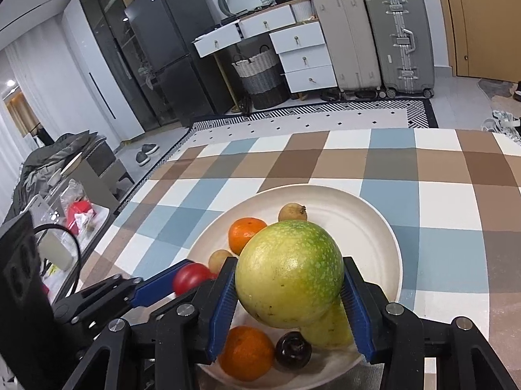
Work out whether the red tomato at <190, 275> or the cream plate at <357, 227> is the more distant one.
the cream plate
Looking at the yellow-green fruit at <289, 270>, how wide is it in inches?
1.8 inches
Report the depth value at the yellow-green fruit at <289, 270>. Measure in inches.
3.4 inches
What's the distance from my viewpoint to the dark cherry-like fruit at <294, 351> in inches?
5.1 inches
